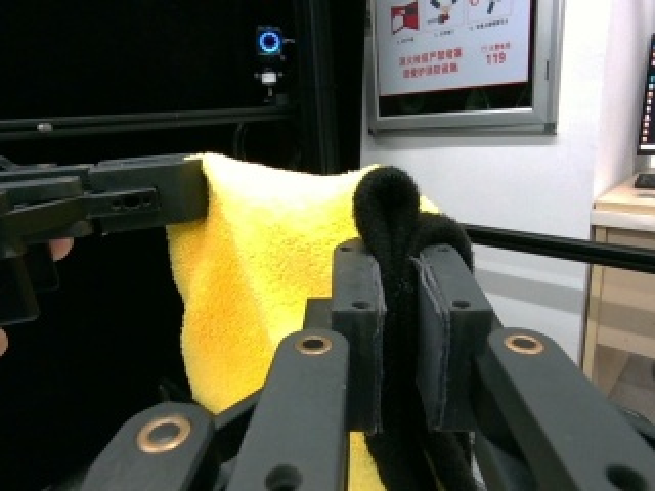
(1) How far away from the viewer does the cloth at x=256, y=277 sit?
Solution: Approximately 15.9 cm.
(2) At what distance from the camera does the spot at pixel x=29, y=160 appear?
Solution: Depth: 98.1 cm.
(3) The spot at pixel x=215, y=221 or the spot at pixel x=154, y=101, farther from camera?
Solution: Farther: the spot at pixel x=154, y=101
